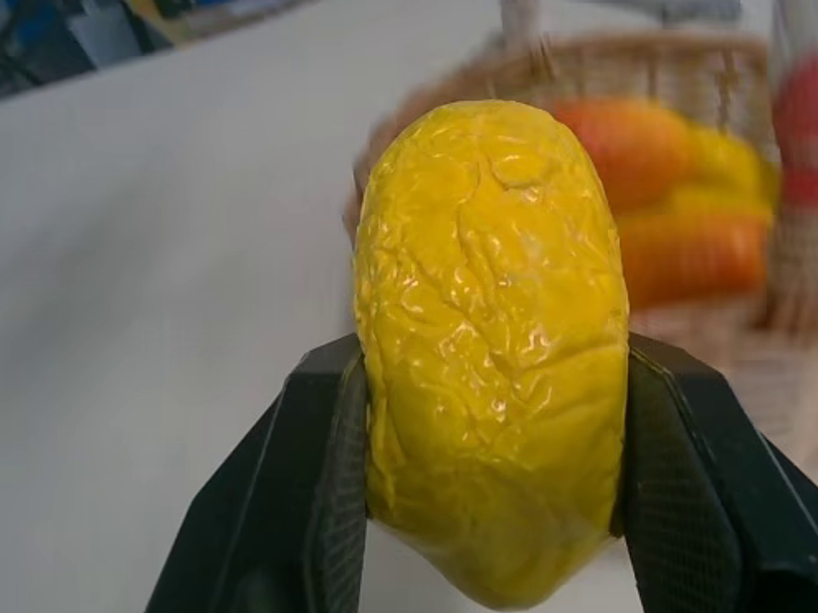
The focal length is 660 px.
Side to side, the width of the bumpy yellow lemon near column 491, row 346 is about 3.3 cm.
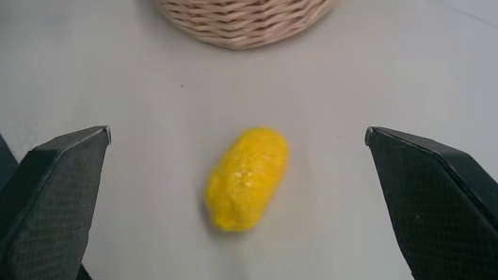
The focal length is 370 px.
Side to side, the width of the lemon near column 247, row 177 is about 4.1 cm.
